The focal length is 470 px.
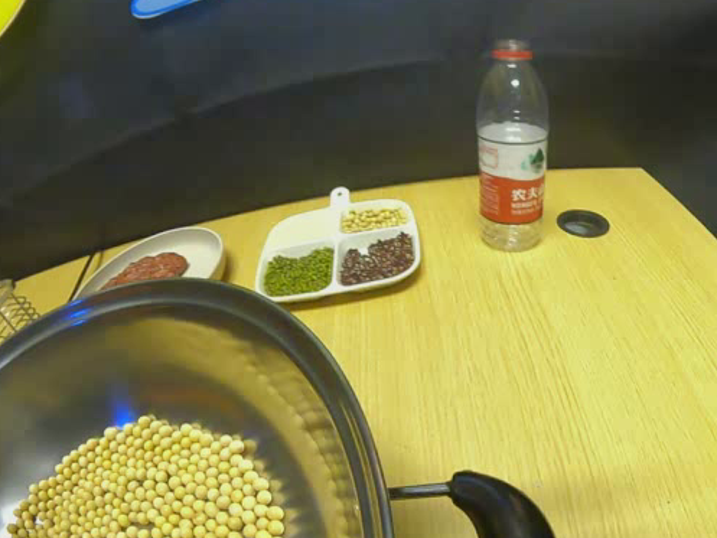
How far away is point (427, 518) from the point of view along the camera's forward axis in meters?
0.218

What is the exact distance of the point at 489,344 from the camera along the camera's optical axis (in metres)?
0.330

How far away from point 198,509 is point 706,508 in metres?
0.276

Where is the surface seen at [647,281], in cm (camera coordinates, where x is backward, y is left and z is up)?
(-35.6, -25.4, -0.1)

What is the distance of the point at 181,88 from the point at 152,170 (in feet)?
0.443

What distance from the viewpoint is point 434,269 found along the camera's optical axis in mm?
427

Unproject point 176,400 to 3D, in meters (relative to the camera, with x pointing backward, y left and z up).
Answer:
(-0.213, 0.094, -0.069)

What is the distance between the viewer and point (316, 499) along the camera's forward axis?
153 mm

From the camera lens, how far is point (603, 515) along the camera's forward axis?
192 mm

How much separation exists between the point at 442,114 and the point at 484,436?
429 millimetres

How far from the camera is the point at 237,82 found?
504mm

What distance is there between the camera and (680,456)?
0.209 m

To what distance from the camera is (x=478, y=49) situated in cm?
47.2

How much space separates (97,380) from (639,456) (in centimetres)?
31.8

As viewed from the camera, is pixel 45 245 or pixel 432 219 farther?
pixel 45 245

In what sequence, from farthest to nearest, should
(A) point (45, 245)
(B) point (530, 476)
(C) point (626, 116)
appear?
(A) point (45, 245) > (C) point (626, 116) > (B) point (530, 476)

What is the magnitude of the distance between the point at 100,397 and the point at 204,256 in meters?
0.324

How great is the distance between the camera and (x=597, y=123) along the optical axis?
0.514m

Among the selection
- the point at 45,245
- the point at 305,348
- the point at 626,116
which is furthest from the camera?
the point at 45,245

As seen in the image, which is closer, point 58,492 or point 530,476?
point 58,492

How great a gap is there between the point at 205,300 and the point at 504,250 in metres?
0.316

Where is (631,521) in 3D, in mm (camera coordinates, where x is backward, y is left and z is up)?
(-184, -148, -151)

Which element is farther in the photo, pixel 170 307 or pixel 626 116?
pixel 626 116
